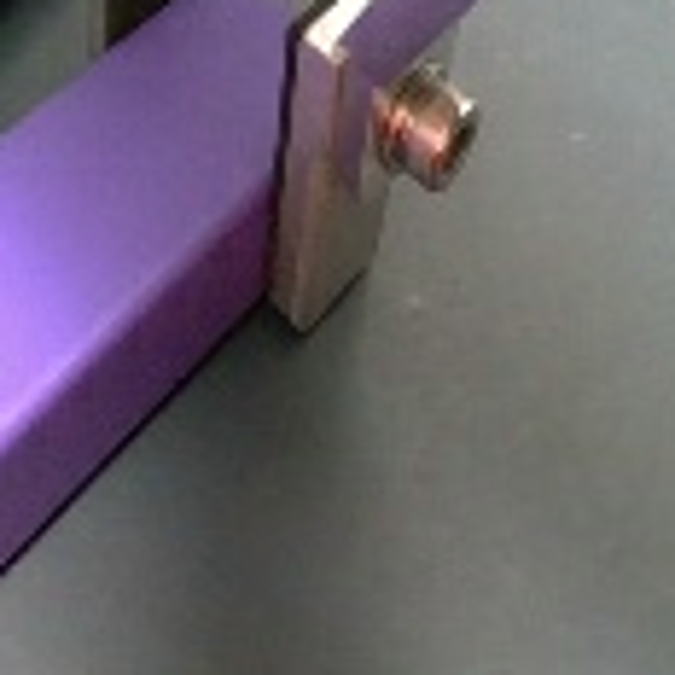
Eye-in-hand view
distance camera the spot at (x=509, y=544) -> 0.130 m
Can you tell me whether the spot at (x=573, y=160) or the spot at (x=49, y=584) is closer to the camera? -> the spot at (x=49, y=584)
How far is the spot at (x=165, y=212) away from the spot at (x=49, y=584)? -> 0.040 m
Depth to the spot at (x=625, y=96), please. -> 0.180 m
